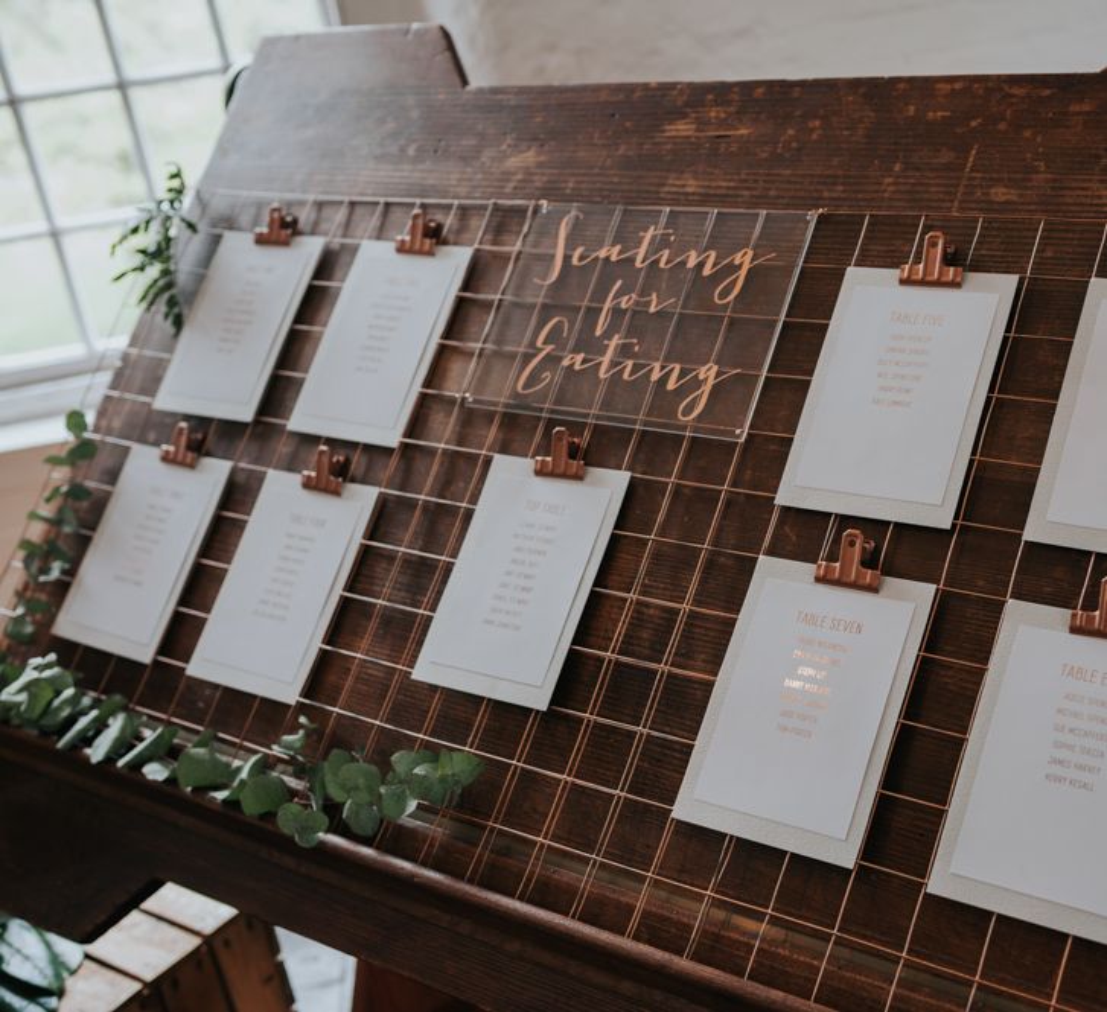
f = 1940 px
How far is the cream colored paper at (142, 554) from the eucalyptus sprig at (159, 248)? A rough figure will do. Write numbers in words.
Thirty-one centimetres.

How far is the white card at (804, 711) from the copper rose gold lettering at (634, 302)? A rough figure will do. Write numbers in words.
Thirty-eight centimetres.

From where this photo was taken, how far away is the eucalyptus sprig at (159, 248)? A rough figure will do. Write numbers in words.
One hundred eighty-four centimetres.

